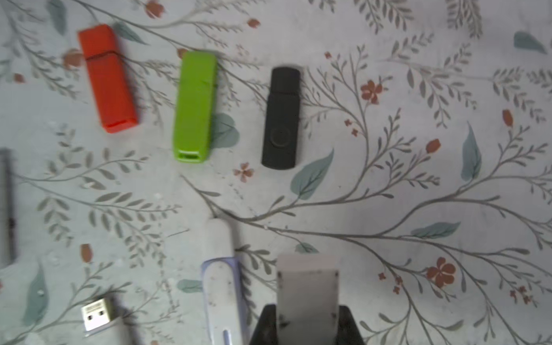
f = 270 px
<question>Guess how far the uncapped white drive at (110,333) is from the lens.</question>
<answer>Around 15 centimetres.</answer>
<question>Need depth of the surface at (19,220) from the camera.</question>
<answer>The camera is 16 centimetres from the surface at (19,220).</answer>
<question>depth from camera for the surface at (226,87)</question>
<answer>That's 16 centimetres.</answer>
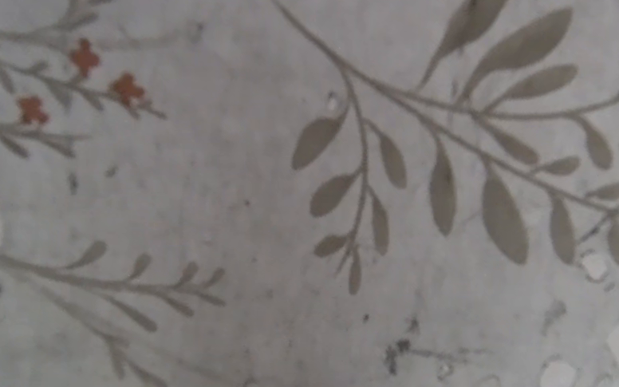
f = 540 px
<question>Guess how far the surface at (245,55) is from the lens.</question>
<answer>Around 8 centimetres.</answer>
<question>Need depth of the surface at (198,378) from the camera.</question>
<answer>The camera is 8 centimetres from the surface at (198,378).</answer>
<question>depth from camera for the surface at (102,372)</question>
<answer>That's 8 centimetres.</answer>
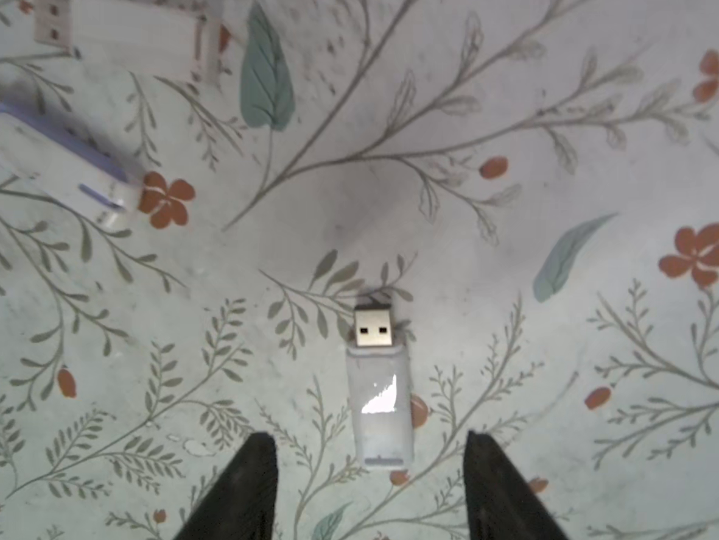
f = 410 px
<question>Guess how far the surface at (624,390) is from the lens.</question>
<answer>Around 14 centimetres.</answer>
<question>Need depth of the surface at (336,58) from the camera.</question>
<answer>The camera is 11 centimetres from the surface at (336,58).</answer>
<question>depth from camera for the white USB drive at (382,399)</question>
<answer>That's 14 centimetres.</answer>
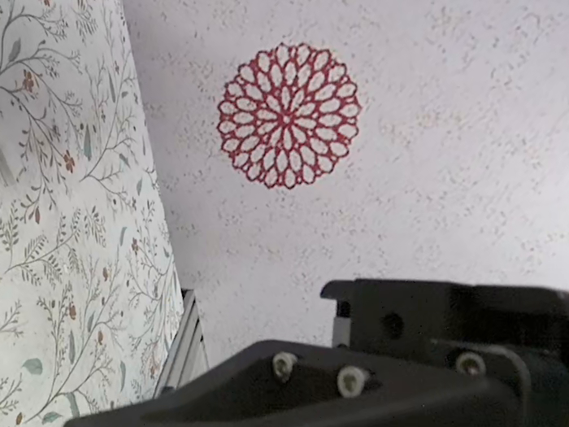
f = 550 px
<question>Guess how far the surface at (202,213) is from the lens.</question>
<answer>Around 80 centimetres.</answer>
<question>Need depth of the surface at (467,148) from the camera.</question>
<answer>The camera is 77 centimetres from the surface at (467,148).</answer>
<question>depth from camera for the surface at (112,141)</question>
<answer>That's 50 centimetres.</answer>
